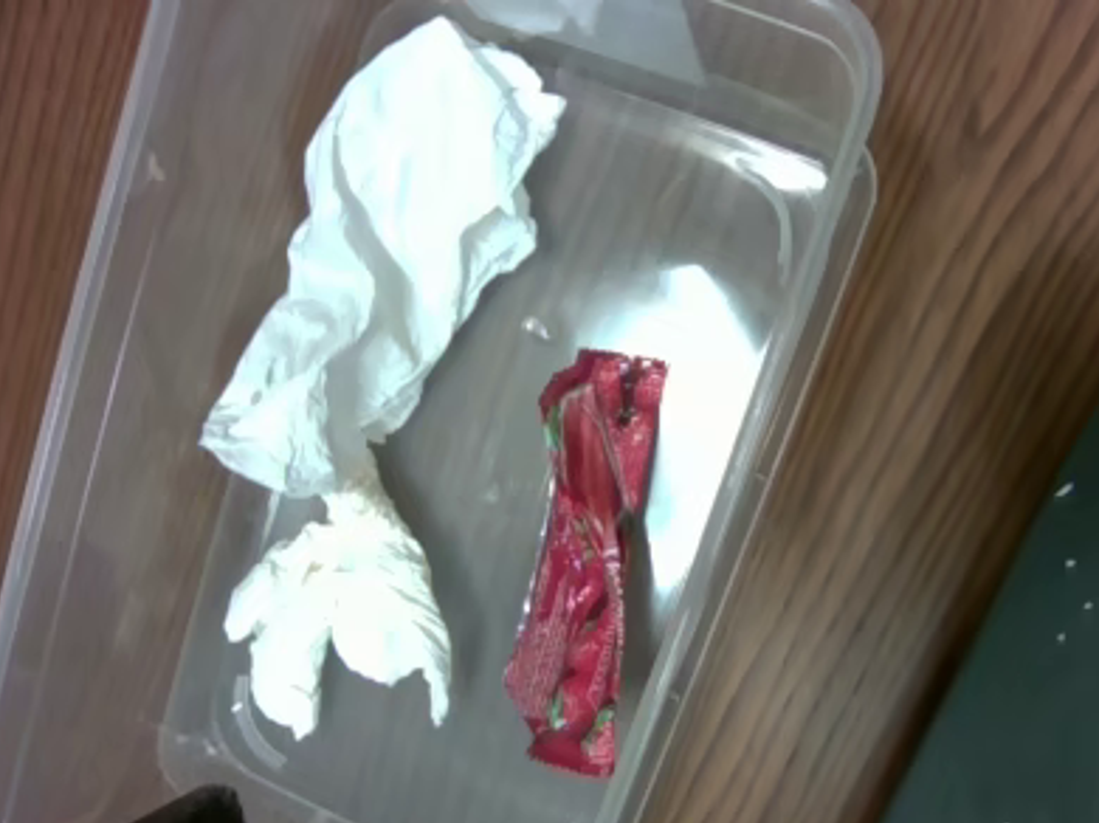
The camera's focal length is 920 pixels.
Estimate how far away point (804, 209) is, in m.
0.309
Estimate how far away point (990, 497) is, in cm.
31.0
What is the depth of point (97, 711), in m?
0.306
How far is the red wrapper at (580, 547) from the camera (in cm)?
29.9
